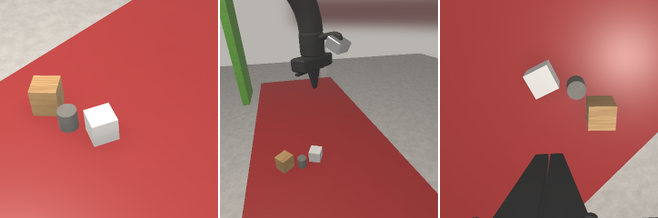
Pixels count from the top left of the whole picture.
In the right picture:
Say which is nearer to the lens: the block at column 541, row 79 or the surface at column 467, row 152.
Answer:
The block at column 541, row 79 is the nearer one.
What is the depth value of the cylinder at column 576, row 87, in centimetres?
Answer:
About 39.1 centimetres from the camera.
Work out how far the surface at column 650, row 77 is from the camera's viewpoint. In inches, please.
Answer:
I'd estimate 16.2 inches.
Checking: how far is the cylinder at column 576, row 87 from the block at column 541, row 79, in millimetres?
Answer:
Around 57 millimetres, point to point.
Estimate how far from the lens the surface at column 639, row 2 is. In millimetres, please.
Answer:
Looks like 369 millimetres.
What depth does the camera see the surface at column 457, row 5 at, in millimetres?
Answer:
Depth: 390 millimetres.
